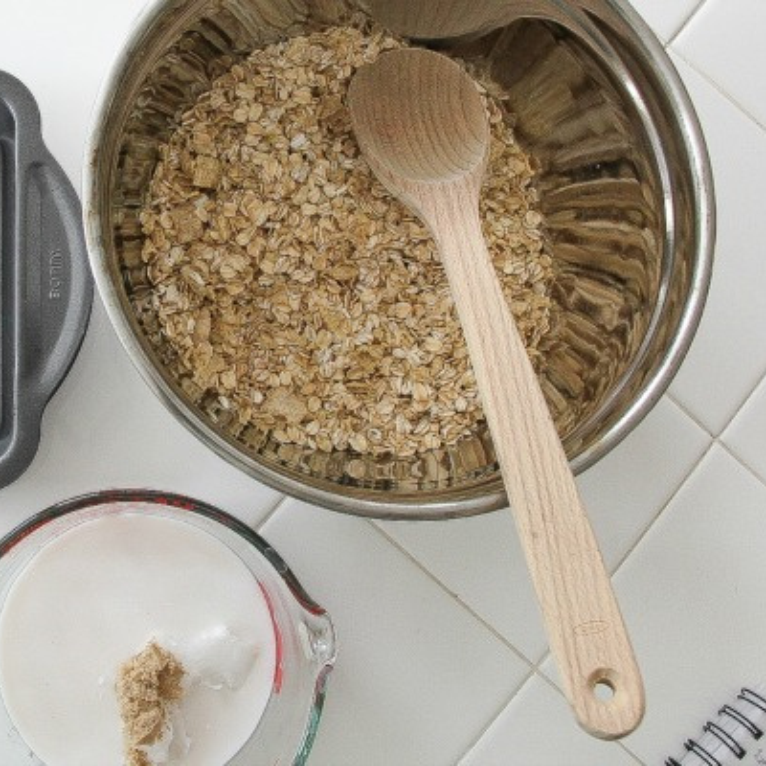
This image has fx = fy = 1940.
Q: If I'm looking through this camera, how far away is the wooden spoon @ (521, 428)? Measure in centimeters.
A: 65.3 centimeters
